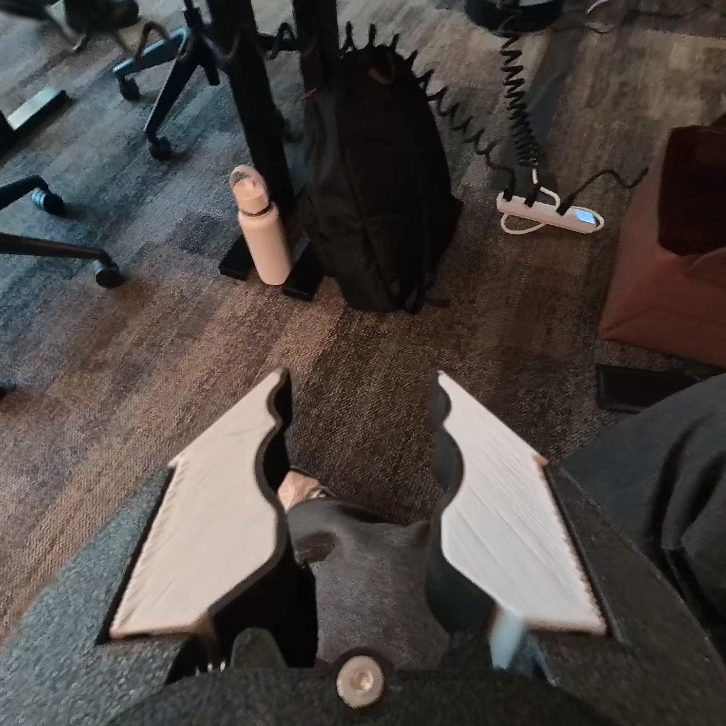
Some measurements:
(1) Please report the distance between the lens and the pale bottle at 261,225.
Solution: 37.1 in or so.
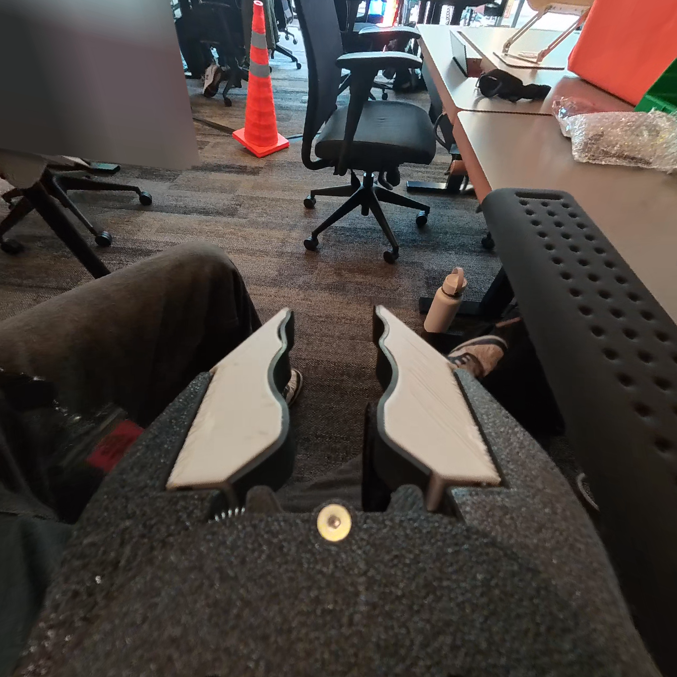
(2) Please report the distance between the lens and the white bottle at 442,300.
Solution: 38.1 in or so.
